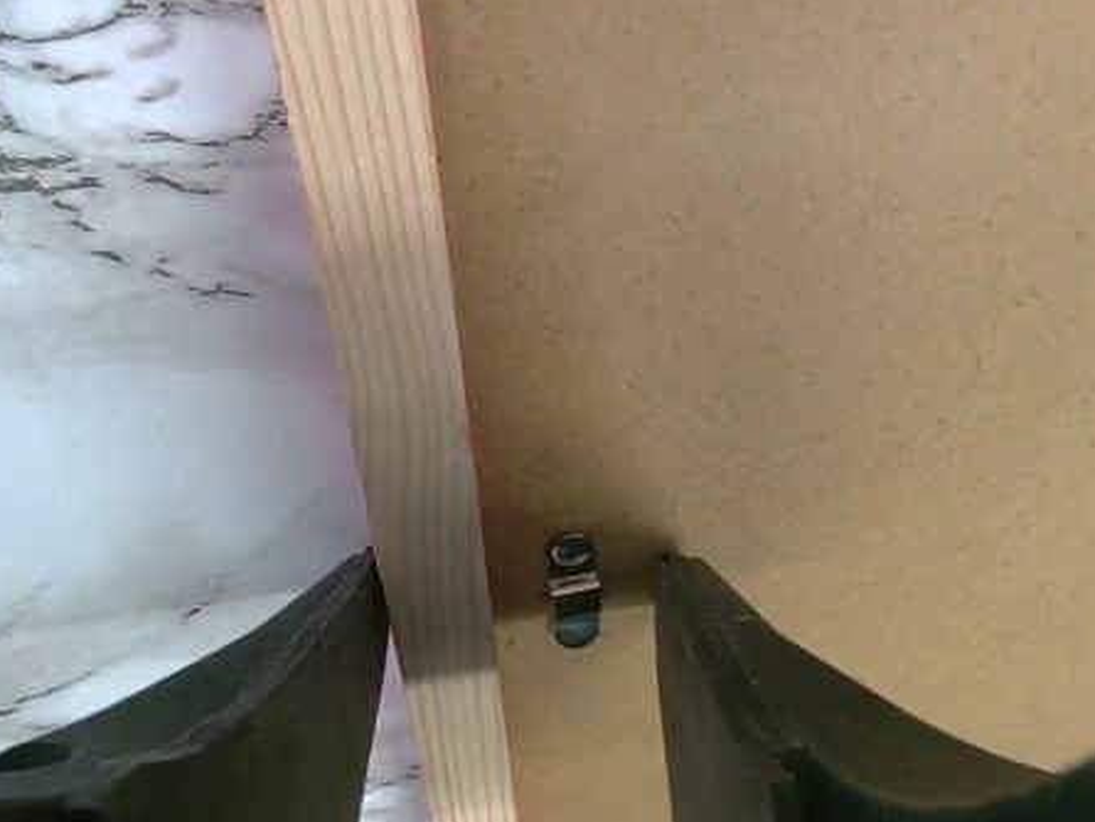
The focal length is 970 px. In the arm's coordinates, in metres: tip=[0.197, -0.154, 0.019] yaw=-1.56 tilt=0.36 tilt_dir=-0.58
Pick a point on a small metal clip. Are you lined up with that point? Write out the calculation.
Small metal clip: pixel (572, 557)
Spot straight below the gripper: (524, 565)
Error right in the picture ≈ 0.008 m
Error up in the picture ≈ 0.002 m
Picture right, in the arm's axes = (cos(yaw), sin(yaw)) = (cos(-1.56), sin(-1.56)) = (0.011, -1.000)
Picture up, in the arm's axes = (-sin(yaw), cos(yaw)) = (1.000, 0.011)
Move = error right × picture right + error up × picture up = 0.008 × (0.011, -1.000) + 0.002 × (1.000, 0.011) = (0.002, -0.008) m
Goal = tip + move = (0.197, -0.154) + (0.002, -0.008) = (0.199, -0.162) m
Length of the move = √(0.002² + (-0.008)²) = 0.008 m
Lined up (within 0.02 m)? 0.008 < 0.02, so yes
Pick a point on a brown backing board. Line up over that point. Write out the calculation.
Brown backing board: pixel (894, 200)
Spot straight below the gripper: (524, 565)
Error right in the picture ≈ 0.053 m
Error up in the picture ≈ 0.055 m
Picture right, in the arm's axes = (cos(yaw), sin(yaw)) = (cos(-1.56), sin(-1.56)) = (0.011, -1.000)
Picture up, in the arm's axes = (-sin(yaw), cos(yaw)) = (1.000, 0.011)
Move = error right × picture right + error up × picture up = 0.053 × (0.011, -1.000) + 0.055 × (1.000, 0.011) = (0.056, -0.052) m
Goal = tip + move = (0.197, -0.154) + (0.056, -0.052) = (0.253, -0.206) m
Length of the move = √(0.056² + (-0.052)²) = 0.076 m
Lined up before moving (within 0.02 m)? 0.076 ≥ 0.02, so no
